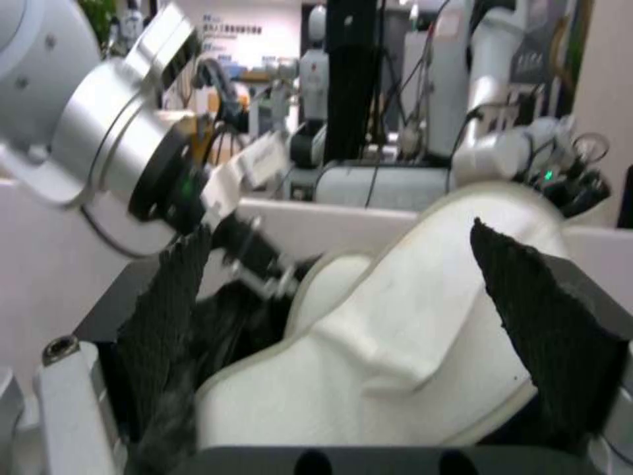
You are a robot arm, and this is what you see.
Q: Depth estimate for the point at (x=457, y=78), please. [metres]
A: Somewhere near 0.96 meters.
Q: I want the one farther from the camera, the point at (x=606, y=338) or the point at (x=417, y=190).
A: The point at (x=417, y=190) is further away.
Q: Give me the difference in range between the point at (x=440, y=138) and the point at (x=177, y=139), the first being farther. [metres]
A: About 0.72 meters further away.
